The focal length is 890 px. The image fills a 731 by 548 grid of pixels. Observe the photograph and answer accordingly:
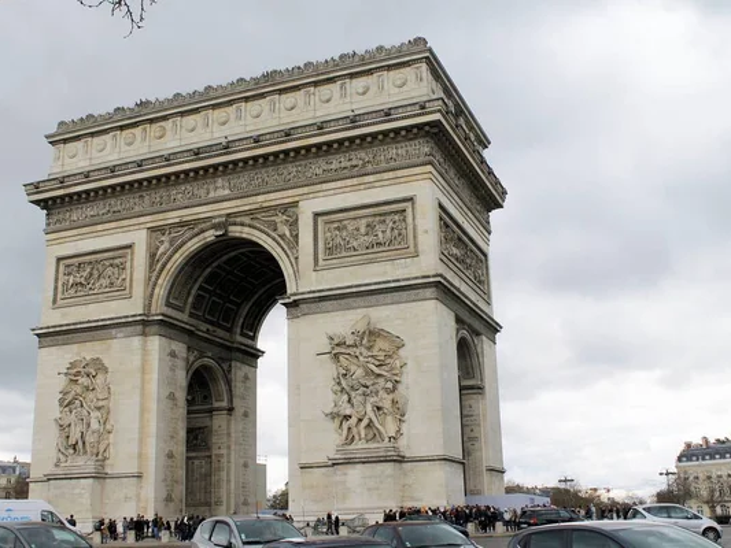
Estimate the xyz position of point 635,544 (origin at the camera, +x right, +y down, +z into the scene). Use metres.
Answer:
(2.45, 2.46, 8.10)

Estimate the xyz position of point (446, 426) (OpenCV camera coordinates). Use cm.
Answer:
(251, 474, 2767)

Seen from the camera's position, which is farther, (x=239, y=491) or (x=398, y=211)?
(x=239, y=491)

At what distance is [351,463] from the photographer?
1091 inches

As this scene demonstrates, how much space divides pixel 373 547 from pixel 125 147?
97.4 feet

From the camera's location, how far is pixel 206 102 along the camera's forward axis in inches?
1342

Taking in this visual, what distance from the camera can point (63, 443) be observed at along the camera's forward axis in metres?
32.4

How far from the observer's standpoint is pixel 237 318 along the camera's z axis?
3832cm

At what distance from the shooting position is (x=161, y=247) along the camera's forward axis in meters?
33.6

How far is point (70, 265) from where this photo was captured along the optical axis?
115 feet

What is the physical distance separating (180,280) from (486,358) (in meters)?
12.0

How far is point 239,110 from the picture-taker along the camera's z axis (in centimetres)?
3350

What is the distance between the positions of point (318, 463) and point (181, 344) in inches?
334

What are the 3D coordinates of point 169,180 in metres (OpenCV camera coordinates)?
(-7.40, -3.55, 33.72)

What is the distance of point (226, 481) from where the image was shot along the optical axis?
1410 inches

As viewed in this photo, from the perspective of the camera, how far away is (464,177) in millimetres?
33747

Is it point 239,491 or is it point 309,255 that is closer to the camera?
point 309,255

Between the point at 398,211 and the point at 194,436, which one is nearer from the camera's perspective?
the point at 398,211

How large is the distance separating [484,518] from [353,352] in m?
6.76

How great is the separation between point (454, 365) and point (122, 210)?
14.4m

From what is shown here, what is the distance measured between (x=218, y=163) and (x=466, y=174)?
9280 mm
